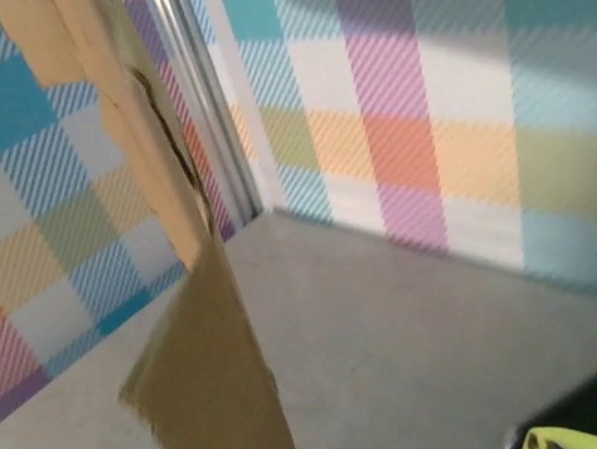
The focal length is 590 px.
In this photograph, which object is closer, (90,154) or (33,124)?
(33,124)

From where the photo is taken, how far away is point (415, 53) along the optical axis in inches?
22.53

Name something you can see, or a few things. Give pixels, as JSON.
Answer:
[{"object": "box", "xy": [214, 412]}]

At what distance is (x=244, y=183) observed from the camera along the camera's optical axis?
887 millimetres

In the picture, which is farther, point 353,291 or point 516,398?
point 353,291

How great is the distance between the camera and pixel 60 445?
0.589 meters

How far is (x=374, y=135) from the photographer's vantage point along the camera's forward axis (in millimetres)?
670

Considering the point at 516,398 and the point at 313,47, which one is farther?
the point at 313,47

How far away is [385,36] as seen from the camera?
0.585 metres

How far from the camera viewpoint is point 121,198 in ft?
2.529

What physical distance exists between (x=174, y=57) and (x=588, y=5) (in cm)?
50.8

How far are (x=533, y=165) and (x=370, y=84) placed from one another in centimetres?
18.4

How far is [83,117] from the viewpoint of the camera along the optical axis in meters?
0.711

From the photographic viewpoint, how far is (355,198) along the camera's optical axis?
29.63 inches

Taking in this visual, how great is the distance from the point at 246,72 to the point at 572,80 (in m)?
0.401

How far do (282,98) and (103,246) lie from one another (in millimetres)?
303

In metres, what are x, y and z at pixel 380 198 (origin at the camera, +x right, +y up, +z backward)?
(0.098, 0.031, -0.720)

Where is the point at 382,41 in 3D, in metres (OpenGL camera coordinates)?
(0.081, 0.180, -0.591)
